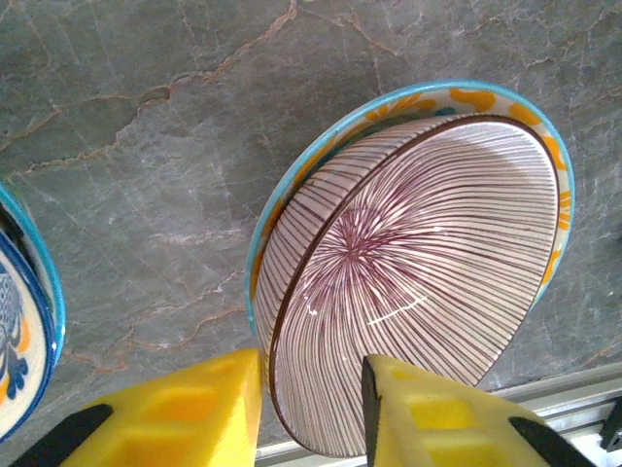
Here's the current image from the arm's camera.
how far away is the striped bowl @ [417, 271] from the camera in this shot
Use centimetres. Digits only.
15.3
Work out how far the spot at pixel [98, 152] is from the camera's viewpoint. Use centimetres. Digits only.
13.7
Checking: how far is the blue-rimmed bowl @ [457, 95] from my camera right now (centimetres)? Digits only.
10.3
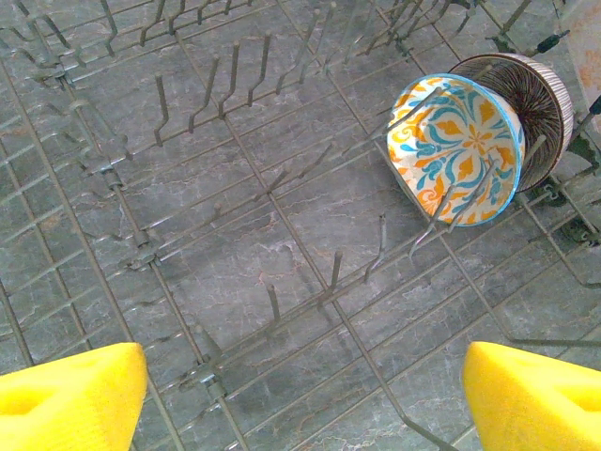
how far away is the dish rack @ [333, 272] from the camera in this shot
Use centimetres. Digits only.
32.4
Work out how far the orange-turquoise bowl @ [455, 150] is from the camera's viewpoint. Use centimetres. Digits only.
32.6
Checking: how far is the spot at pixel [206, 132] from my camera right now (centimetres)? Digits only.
36.1
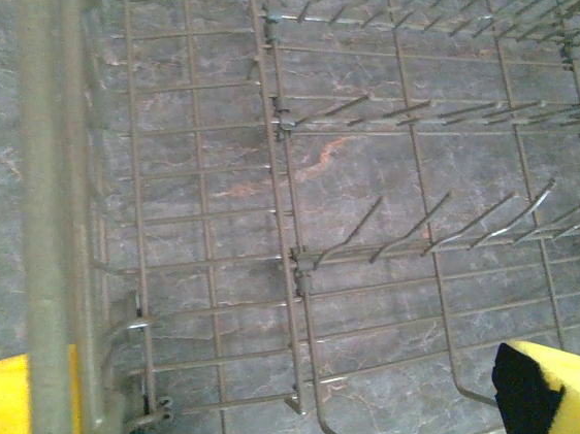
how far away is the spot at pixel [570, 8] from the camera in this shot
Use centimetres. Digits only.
46.6
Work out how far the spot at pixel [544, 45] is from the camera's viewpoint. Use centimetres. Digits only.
44.2
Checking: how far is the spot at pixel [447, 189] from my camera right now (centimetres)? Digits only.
36.7
